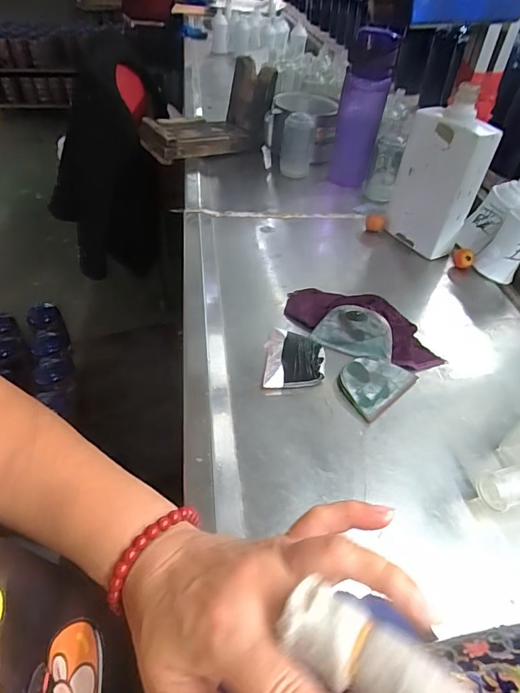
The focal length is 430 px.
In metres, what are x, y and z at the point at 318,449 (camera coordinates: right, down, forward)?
(0.051, 0.090, 0.377)

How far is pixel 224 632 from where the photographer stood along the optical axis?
17.1cm

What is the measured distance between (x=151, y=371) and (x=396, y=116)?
0.830 metres

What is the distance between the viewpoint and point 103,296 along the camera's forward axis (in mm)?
1532

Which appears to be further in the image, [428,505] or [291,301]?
[291,301]

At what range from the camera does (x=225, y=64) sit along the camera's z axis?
58.28 inches

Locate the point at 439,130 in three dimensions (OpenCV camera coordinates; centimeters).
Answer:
(23.0, -27.6, 55.1)

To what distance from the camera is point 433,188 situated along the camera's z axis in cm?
58.3

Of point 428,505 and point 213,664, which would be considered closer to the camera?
point 213,664

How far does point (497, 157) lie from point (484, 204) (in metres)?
0.230

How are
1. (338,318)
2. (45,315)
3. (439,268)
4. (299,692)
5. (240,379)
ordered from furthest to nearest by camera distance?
(45,315) → (439,268) → (338,318) → (240,379) → (299,692)

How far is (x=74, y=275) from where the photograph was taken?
5.128ft

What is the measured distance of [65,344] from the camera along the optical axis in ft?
3.468

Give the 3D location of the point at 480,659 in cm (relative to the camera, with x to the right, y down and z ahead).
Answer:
(8.9, 12.7, 17.4)

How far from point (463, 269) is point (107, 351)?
1024 mm

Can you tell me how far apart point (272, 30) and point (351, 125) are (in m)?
0.927

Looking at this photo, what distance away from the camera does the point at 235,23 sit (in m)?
1.533

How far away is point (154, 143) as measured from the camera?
0.793 metres

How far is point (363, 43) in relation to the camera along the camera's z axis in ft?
2.169

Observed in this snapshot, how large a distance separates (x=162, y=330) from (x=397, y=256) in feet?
2.716

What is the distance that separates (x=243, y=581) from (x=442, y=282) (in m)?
0.555

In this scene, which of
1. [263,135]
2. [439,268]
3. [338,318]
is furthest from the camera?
[263,135]

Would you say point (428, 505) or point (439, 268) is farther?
point (439, 268)
